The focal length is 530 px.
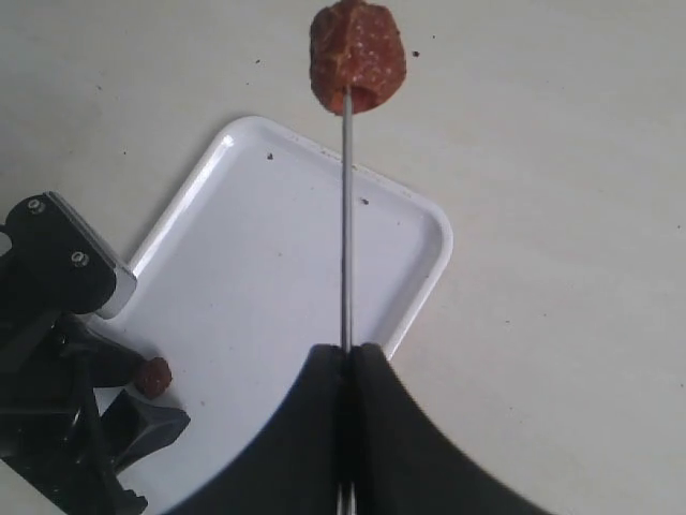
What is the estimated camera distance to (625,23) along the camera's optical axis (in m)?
0.341

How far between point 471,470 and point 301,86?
0.357 metres

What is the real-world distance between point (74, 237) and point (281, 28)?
0.263m

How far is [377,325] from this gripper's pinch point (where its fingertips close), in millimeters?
207

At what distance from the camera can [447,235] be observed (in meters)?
0.321

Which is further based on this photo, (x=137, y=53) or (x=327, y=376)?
(x=137, y=53)

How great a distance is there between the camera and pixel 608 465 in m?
0.272

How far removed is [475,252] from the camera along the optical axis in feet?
1.059

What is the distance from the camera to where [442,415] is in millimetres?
301

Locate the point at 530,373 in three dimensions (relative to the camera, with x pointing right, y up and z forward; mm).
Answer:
(105, -76, 295)

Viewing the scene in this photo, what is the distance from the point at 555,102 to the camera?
0.337 metres

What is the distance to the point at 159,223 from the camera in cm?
38.2

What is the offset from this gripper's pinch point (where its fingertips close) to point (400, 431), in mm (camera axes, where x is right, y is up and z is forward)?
(7, 4, -39)

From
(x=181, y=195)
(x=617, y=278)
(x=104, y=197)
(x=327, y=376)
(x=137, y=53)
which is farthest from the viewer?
(x=137, y=53)

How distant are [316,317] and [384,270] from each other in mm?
52

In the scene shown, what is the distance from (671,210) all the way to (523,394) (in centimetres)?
13.2

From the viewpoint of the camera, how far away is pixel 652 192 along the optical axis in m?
0.305

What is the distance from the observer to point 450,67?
366 mm

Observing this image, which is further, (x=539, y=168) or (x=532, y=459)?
(x=539, y=168)

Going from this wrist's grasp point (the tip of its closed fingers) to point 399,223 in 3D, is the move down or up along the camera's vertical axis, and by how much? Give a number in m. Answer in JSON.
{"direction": "up", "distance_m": 0.042}

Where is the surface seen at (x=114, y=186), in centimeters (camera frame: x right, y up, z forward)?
(-17.8, 3.9, 41.7)

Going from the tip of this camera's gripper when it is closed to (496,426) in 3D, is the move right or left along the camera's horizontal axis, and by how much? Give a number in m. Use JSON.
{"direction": "right", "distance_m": 0.084}

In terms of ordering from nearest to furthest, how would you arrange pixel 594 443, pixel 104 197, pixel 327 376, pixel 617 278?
pixel 327 376 < pixel 594 443 < pixel 617 278 < pixel 104 197

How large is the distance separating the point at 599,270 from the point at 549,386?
7.1 centimetres

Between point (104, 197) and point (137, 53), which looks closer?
point (104, 197)

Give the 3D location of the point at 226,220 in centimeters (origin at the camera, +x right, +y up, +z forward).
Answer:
(-8.2, 1.1, 37.7)

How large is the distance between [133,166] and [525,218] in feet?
0.965
